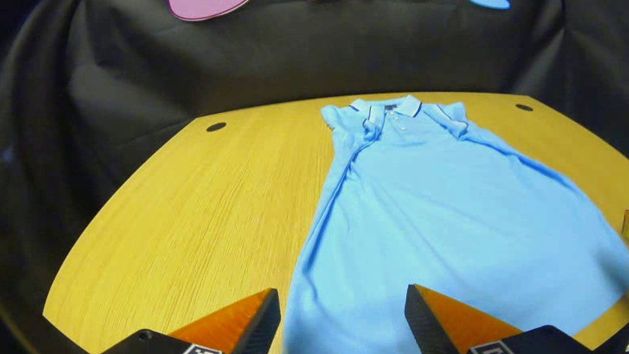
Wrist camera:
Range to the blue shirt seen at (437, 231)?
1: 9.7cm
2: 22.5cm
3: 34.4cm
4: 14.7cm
2

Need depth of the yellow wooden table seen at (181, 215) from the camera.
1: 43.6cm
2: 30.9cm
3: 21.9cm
2

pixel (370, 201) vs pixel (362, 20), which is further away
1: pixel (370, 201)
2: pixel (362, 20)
2

